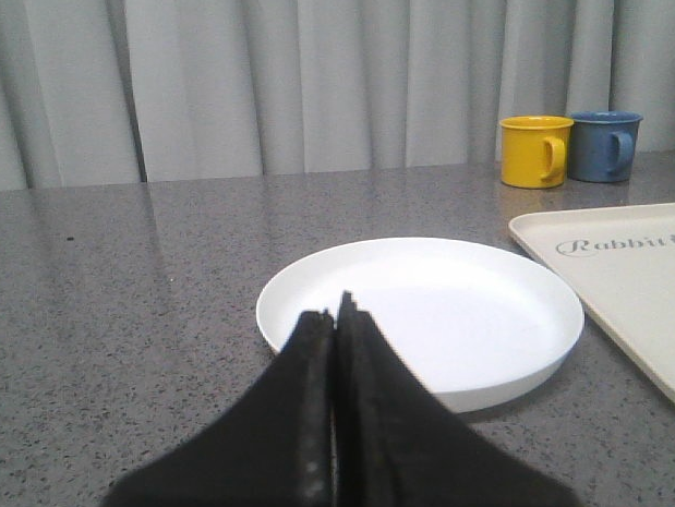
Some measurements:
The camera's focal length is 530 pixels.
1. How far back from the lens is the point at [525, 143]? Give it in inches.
Estimated at 22.2 in.
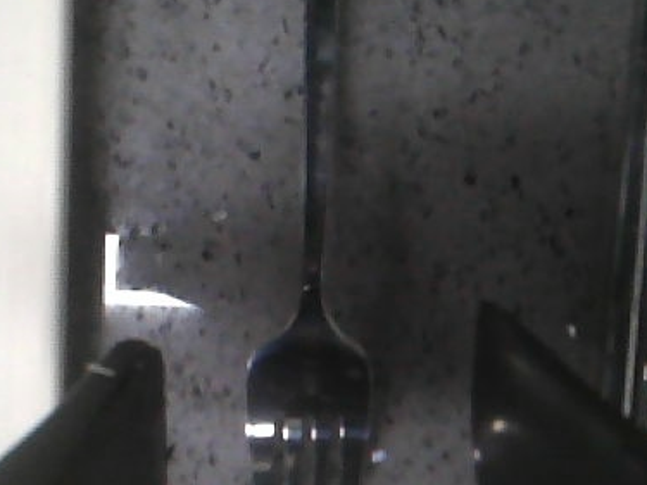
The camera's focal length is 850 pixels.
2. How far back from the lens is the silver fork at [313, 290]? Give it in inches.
Estimated at 6.8 in.
